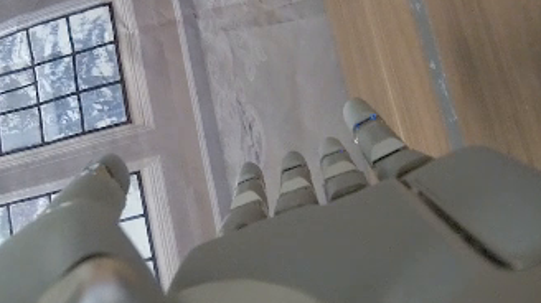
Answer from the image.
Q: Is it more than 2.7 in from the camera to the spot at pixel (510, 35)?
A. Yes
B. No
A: A
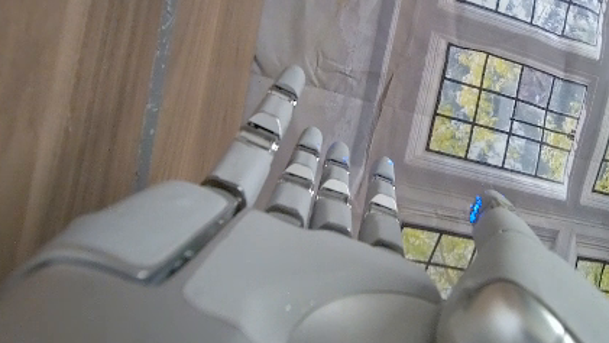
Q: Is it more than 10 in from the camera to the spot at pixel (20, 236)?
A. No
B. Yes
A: A
